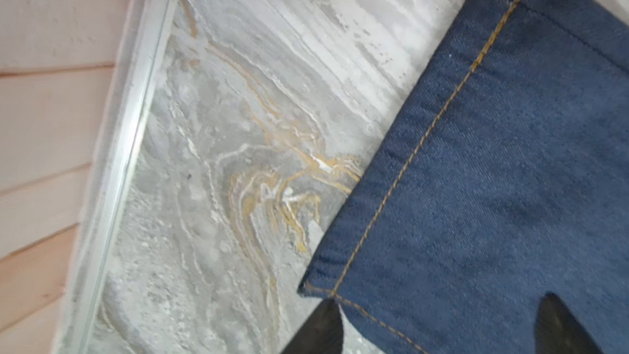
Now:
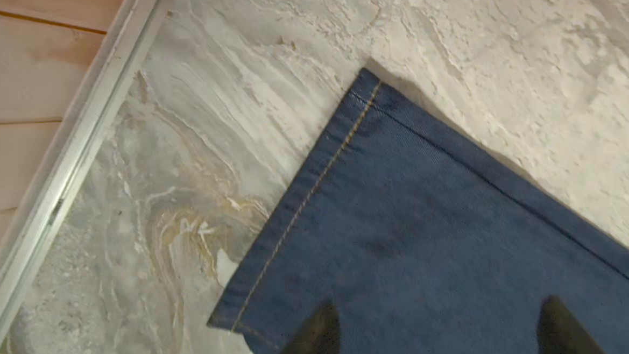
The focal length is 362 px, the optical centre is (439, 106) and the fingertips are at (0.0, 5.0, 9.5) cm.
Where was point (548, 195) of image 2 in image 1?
out of view
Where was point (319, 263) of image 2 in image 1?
[434, 228]
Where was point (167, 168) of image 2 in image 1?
[235, 121]
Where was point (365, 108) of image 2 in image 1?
[510, 8]
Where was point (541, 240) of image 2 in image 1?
out of view
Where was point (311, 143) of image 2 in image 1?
[417, 79]
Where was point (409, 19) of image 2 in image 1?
out of view
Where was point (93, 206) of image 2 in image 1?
[158, 168]
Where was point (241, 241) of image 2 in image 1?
[334, 208]
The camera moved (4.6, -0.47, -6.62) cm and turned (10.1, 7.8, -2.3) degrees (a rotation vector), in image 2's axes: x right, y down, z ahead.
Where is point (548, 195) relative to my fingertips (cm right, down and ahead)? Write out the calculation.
In image 1: out of view, so can't triangulate
Depth by eye ≈ 20.2 cm
Right of the camera ≈ 6.1 cm
Down from the camera ≈ 4.6 cm
From the fingertips = (right, down, depth) - fingertips = (6.1, 4.6, 20.2) - (0.0, 5.0, 9.5) = (6.1, -0.4, 10.7) cm
Between the fingers? no
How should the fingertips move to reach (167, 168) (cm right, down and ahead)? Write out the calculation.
In image 1: (235, 121)
Lens distortion: small, but non-square pixels can throw off triangulation
Depth by eye ≈ 21.0 cm
Right of the camera ≈ -15.7 cm
Down from the camera ≈ 3.3 cm
From the fingertips = (right, down, depth) - fingertips = (-15.7, 3.3, 21.0) - (0.0, 5.0, 9.5) = (-15.7, -1.7, 11.5) cm
Between the fingers? no
